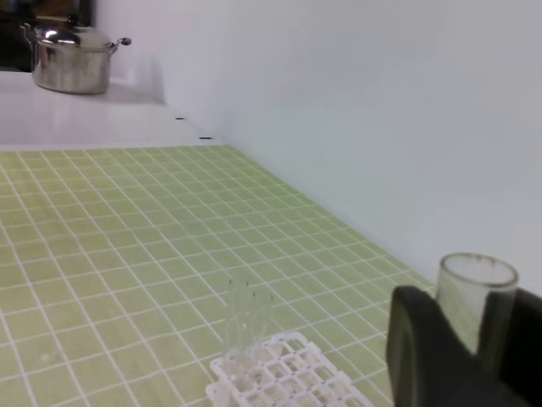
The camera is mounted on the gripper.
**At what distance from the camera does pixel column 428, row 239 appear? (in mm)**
798 millimeters

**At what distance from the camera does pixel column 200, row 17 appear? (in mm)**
1241 millimeters

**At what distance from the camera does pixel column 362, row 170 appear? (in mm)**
886 millimeters

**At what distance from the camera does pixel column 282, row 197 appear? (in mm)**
975 millimeters

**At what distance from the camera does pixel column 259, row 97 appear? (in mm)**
1091 millimeters

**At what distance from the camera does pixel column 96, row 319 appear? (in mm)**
558 millimeters

